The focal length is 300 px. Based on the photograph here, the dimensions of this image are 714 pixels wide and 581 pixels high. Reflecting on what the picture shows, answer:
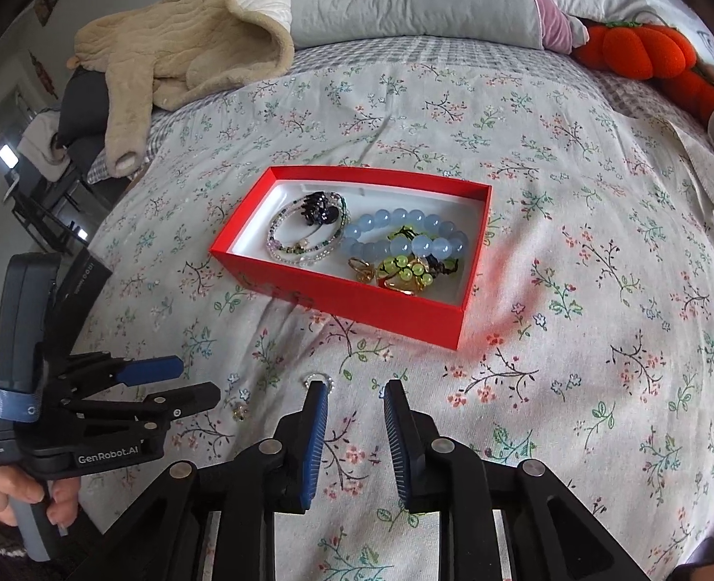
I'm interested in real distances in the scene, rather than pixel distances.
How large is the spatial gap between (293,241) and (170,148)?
1.889ft

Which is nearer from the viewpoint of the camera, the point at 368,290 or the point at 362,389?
the point at 368,290

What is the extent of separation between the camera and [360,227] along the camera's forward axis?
0.195 meters

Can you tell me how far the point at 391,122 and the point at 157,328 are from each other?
0.360 metres

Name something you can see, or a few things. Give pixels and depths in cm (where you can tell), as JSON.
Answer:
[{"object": "thin beaded necklace", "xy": [302, 250]}, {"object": "red box", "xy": [369, 305], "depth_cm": 17.3}, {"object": "blue bead bracelet", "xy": [404, 238]}, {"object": "beige fleece garment", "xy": [184, 42]}, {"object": "small gold earring", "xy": [241, 411], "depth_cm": 19.6}, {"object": "silver ring", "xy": [320, 376]}]

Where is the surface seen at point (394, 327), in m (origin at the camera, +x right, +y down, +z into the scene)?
(0.024, 0.023, 0.187)

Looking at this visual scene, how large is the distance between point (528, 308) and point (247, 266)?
0.192m

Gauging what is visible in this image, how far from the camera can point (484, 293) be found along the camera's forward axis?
0.641 ft

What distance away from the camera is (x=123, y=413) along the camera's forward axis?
11.4 centimetres

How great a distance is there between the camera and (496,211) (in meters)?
0.225

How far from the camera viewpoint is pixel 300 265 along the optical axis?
19.7cm

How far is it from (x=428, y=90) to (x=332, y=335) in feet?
1.130

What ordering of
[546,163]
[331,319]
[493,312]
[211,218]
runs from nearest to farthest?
[493,312], [331,319], [546,163], [211,218]

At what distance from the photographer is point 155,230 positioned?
0.339 metres

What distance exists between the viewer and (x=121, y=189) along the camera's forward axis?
2.148 ft

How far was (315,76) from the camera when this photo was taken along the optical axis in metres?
0.393

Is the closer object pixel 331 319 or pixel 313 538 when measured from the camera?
pixel 313 538

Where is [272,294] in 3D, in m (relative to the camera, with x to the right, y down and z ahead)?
(-0.067, 0.003, 0.232)
